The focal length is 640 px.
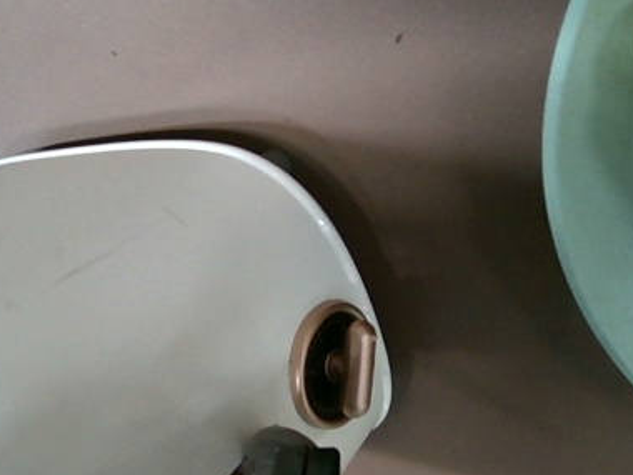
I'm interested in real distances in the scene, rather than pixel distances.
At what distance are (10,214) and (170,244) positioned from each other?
2.41 inches

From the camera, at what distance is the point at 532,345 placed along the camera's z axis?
0.680 ft

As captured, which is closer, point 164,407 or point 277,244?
point 164,407

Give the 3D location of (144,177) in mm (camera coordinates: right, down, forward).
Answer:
(-54, -19, 206)

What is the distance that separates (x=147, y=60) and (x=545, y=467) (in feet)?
0.690

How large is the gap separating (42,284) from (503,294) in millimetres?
134

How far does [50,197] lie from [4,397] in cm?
8.4

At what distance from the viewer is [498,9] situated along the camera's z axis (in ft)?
0.513

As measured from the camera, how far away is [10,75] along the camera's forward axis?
0.291 meters

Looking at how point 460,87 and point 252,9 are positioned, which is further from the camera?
point 252,9

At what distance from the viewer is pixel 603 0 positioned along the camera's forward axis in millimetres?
125

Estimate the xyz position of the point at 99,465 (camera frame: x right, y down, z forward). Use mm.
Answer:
(-48, 51, 144)

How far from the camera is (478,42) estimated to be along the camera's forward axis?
164 millimetres

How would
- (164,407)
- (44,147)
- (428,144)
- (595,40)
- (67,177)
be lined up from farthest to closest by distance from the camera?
(44,147) > (67,177) > (428,144) > (164,407) > (595,40)

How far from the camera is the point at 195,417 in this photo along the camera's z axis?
6.30 inches

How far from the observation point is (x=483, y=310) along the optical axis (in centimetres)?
21.1

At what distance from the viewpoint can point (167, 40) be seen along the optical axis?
0.738ft

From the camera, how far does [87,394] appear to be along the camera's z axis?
0.148 metres

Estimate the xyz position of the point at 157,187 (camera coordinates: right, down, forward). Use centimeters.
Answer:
(-4.8, -1.5, 19.8)

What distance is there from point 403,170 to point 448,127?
2.3cm

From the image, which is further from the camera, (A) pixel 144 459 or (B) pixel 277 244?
(B) pixel 277 244

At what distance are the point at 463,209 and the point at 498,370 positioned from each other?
65 mm

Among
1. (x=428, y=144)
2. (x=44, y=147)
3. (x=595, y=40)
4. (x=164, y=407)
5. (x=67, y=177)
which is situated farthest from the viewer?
(x=44, y=147)
